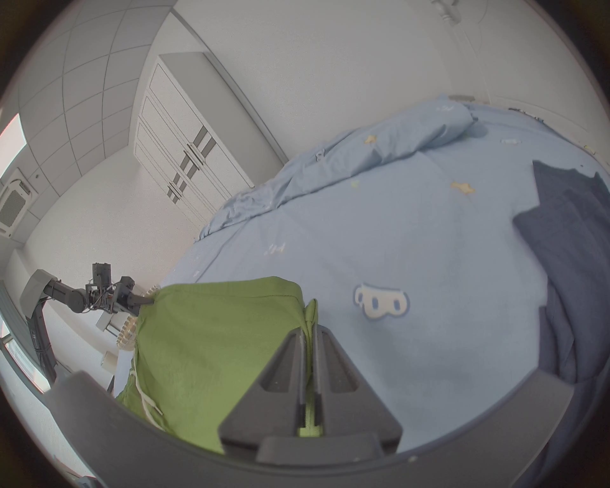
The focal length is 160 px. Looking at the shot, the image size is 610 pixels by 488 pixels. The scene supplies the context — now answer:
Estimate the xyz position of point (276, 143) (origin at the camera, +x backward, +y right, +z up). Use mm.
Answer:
(-1422, -267, 975)

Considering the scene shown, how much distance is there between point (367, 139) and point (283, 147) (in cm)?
131.8

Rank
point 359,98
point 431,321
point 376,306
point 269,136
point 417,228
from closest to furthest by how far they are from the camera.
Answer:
point 431,321
point 376,306
point 417,228
point 359,98
point 269,136

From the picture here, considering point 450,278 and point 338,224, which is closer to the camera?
point 450,278

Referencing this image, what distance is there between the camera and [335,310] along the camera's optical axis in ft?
0.518

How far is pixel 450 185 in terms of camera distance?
0.597 feet

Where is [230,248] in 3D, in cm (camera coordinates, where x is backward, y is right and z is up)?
(-49.3, -23.4, -1.4)

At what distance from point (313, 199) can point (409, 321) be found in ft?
1.152

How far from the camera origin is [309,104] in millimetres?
1079

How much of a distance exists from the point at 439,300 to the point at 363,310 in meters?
0.067

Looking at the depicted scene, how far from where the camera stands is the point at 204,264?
0.535 m

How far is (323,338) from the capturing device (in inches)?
3.04

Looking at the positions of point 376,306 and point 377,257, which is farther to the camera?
point 377,257

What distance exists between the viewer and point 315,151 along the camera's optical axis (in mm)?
562

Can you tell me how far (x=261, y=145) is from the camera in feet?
4.444

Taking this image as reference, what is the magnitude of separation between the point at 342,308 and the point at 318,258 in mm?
91

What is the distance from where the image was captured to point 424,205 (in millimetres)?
188

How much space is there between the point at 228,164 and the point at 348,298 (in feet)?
4.580

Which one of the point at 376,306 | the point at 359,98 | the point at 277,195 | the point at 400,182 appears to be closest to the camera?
the point at 376,306

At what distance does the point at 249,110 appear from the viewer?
4.045 ft

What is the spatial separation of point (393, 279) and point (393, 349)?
66mm

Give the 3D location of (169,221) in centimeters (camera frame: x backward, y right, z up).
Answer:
(-193.9, -193.6, 33.2)

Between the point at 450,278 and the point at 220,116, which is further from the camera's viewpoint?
the point at 220,116
